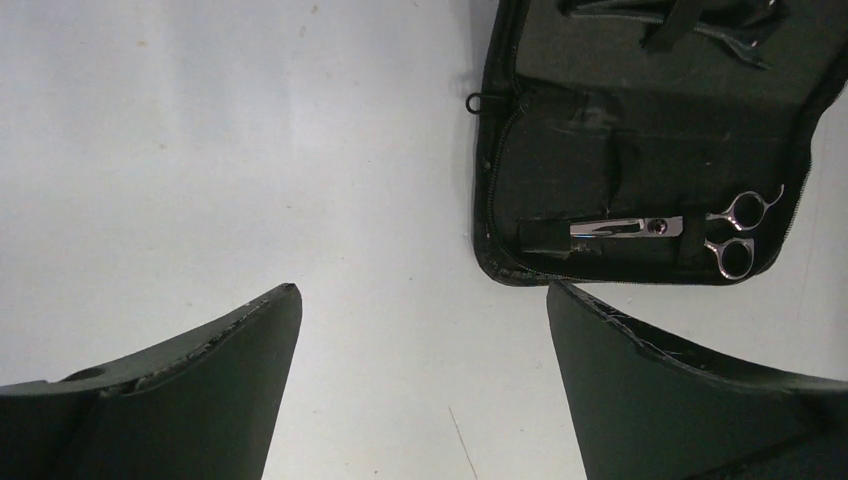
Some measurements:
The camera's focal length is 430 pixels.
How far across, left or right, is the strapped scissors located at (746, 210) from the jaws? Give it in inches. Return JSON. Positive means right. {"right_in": 7.8}
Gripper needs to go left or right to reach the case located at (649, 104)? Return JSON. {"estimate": "right"}
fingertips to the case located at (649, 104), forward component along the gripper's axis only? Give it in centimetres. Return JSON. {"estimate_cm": 12.4}
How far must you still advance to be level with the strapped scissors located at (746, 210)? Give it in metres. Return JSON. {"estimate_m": 0.101}
